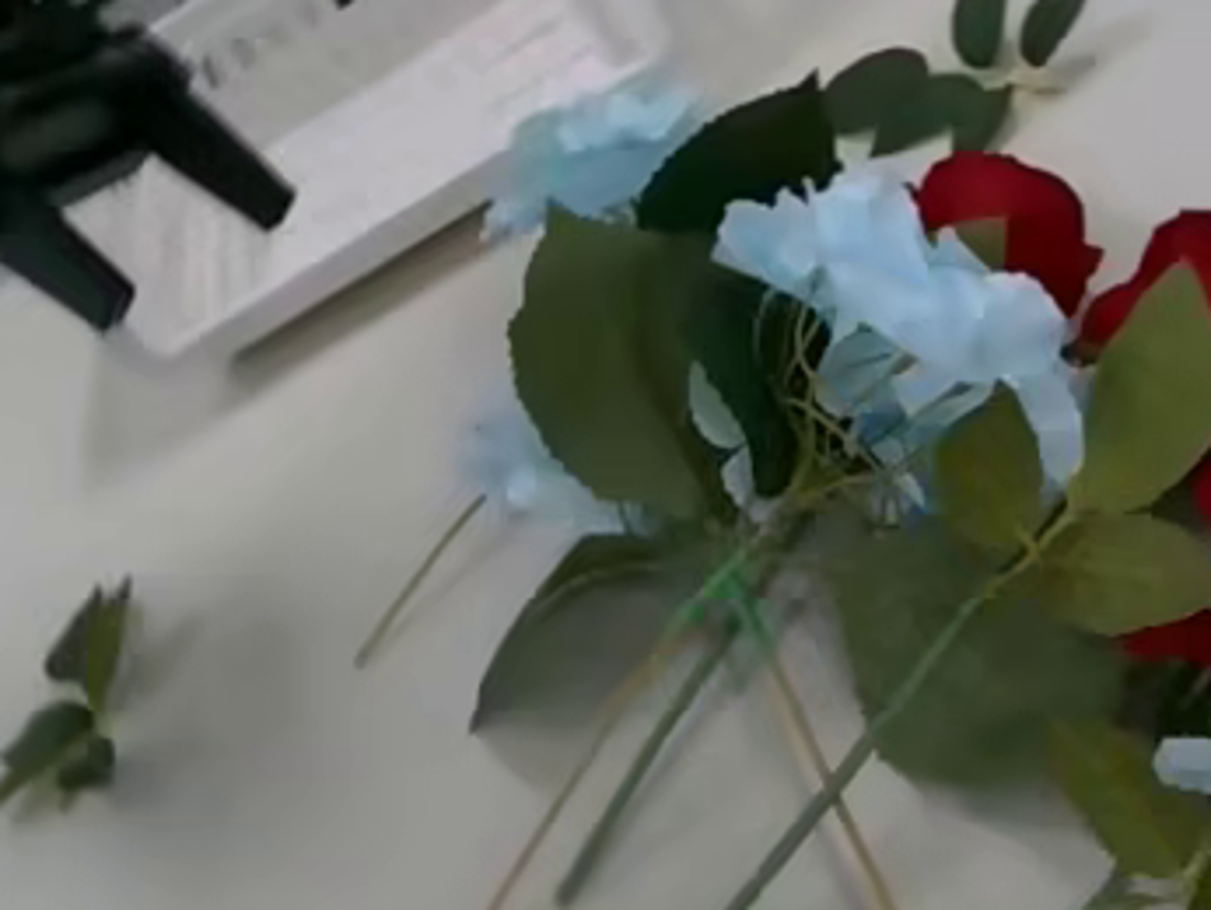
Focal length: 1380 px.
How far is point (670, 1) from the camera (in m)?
0.85
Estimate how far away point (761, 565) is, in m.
0.50
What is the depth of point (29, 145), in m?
0.48
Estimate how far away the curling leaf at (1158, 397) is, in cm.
39.5
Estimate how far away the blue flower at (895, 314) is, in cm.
41.8
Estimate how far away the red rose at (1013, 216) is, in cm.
50.4
